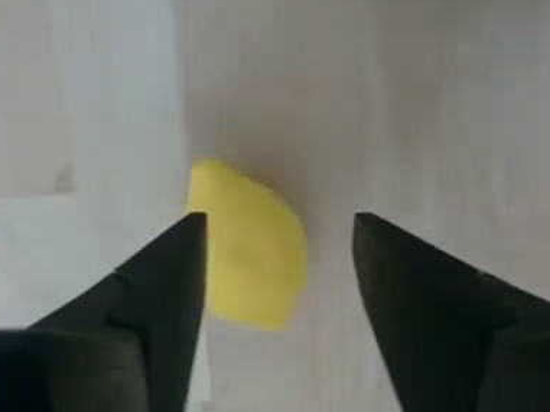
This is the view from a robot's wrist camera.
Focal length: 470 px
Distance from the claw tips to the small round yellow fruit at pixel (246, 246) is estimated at 5 cm.
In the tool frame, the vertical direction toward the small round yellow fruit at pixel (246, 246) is down.
